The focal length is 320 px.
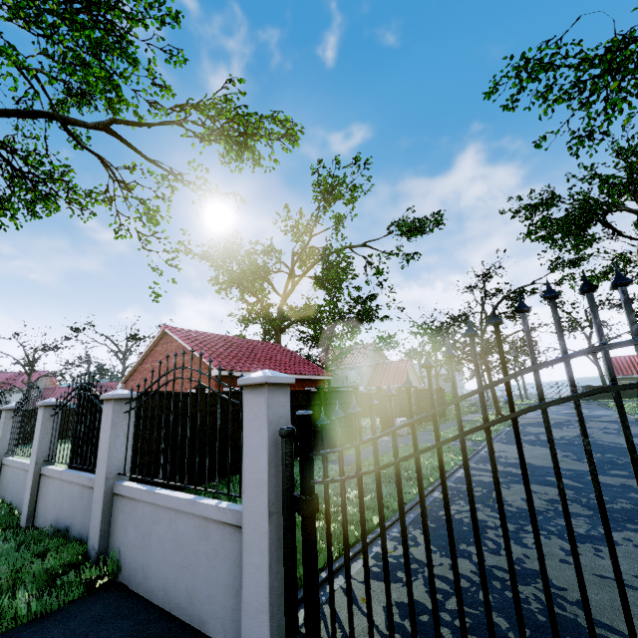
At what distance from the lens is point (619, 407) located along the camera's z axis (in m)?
1.76

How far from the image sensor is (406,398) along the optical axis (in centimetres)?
2086

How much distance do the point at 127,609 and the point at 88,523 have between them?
2.02 meters

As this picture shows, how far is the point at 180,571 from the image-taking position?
3.63 meters

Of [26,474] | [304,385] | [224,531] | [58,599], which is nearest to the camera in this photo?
[224,531]

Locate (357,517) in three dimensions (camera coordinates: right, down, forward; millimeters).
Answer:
(712, 3687, 5914)

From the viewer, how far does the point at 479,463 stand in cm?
1030

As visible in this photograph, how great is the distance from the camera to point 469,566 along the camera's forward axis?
418 cm

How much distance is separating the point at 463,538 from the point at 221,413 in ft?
21.9

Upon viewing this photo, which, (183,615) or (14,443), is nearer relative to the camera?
(183,615)

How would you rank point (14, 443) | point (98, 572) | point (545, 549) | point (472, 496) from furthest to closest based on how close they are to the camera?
point (14, 443) → point (545, 549) → point (98, 572) → point (472, 496)

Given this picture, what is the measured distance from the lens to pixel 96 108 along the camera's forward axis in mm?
28469

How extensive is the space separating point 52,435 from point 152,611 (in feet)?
16.4

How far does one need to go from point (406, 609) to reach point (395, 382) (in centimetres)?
3764

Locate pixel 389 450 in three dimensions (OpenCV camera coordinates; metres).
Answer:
(2.82, 5.27, 12.82)

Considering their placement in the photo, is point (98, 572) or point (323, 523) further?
point (323, 523)

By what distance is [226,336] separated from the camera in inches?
923

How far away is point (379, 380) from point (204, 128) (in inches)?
1320

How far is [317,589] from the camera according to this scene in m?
2.65

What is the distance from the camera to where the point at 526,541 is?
478cm

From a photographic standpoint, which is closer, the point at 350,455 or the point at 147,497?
the point at 147,497

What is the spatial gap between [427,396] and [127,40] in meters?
29.3

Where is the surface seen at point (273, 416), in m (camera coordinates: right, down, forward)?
(-0.45, 0.97, 3.18)
